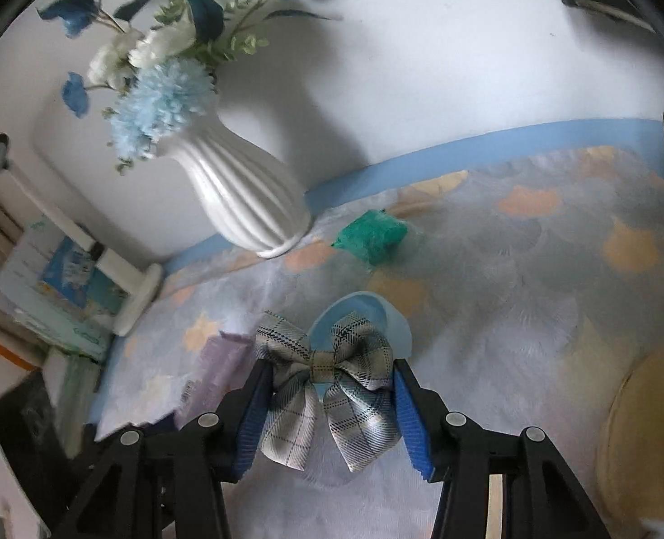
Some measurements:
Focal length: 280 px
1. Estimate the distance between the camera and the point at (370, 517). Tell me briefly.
About 9.9 centimetres.
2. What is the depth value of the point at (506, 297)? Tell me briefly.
Around 14.1 centimetres.
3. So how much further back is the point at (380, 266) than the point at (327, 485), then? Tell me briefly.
About 8.3 centimetres.
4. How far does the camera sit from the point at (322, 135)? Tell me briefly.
Roughly 29.4 centimetres from the viewpoint.
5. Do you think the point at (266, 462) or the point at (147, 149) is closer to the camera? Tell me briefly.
Going with the point at (266, 462).
